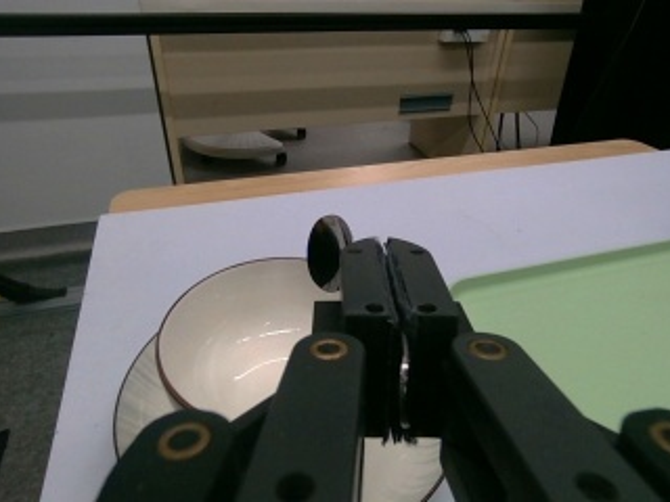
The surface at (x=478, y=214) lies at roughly 0.47 m from the camera.
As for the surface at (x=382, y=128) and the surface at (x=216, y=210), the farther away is the surface at (x=382, y=128).
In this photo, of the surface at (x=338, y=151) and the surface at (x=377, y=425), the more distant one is the surface at (x=338, y=151).
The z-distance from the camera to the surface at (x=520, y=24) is 1.33 m.
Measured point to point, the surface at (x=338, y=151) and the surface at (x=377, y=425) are 2.06 m apart.
